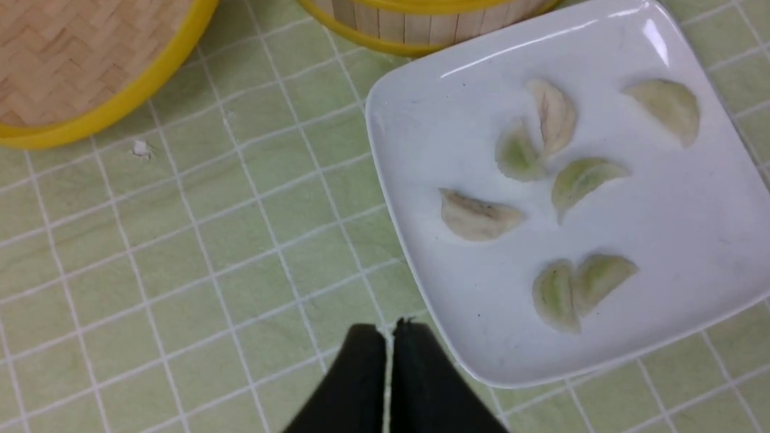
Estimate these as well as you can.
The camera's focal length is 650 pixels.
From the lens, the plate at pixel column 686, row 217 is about 43.9 centimetres away.
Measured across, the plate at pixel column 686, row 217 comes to 23.8 centimetres.
